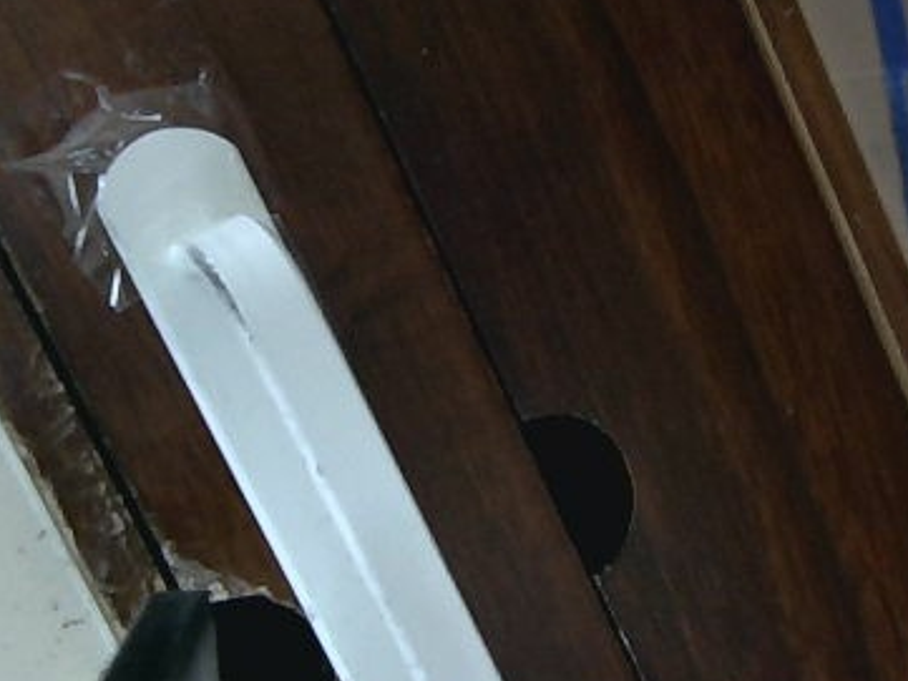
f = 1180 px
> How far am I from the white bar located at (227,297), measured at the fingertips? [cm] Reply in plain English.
Straight-line range from the fingertips to the white bar located at (227,297): 8.6 cm.
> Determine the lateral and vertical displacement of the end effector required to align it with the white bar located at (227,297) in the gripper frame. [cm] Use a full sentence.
The alignment correction needed for the white bar located at (227,297) in the gripper frame is 5.8 cm left and 2.8 cm up.
